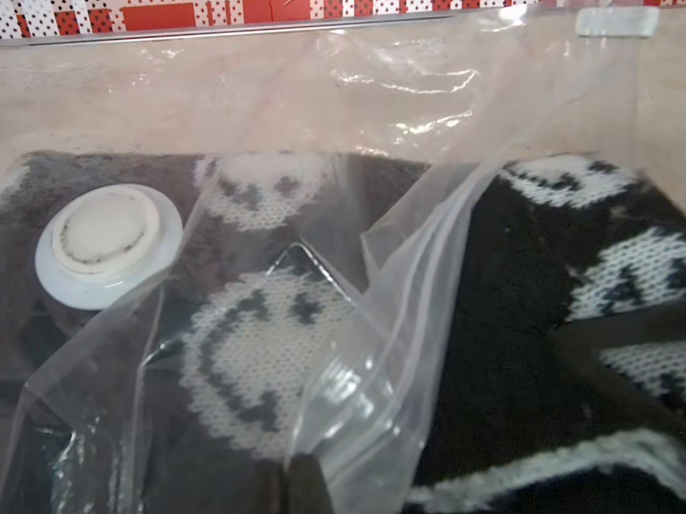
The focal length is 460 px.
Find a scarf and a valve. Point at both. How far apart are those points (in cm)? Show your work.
Scarf: pixel (506, 313), depth ≈ 17.9 cm
Valve: pixel (110, 241), depth ≈ 23.6 cm
Offset across the image ≈ 17.7 cm
Depth offset = 23.6 - 17.9 = 5.7 cm
Total distance = √(offset across the image² + depth offset²) = √(17.7² + 5.7²) = 18.6 cm
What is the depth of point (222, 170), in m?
0.29
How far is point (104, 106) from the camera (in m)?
0.34
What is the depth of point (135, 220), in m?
0.24
